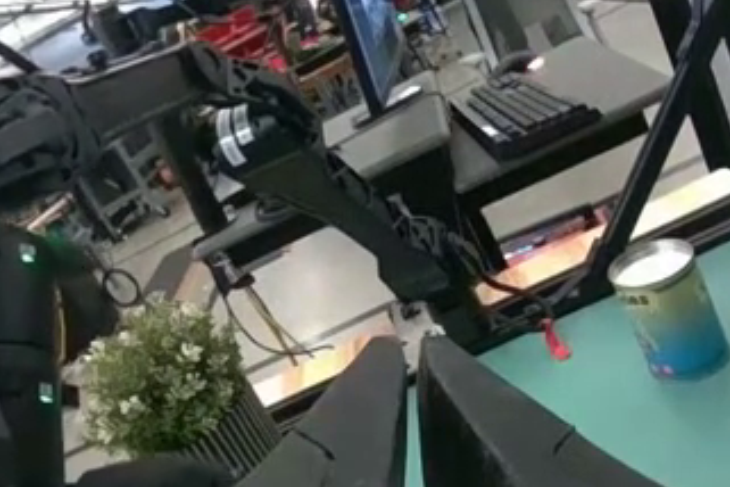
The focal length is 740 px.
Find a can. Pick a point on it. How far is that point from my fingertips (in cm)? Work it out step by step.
Where the fingertips would meet: pixel (411, 368), depth ≈ 11.0 cm
Can: pixel (658, 278), depth ≈ 57.7 cm
Forward = object depth − fingertip depth = 57.7 − 11.0 = 46.7 cm
Right of the fingertips ≈ 23.7 cm
Down from the fingertips ≈ 1.2 cm
Distance = √(forward² + right² + down²) = √(46.7² + 23.7² + 1.2²) = 52.4 cm
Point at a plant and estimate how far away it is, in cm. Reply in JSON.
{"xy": [162, 378], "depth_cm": 65.9}
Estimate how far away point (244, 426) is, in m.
0.69
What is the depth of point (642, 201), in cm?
73.6
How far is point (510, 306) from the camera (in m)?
0.82
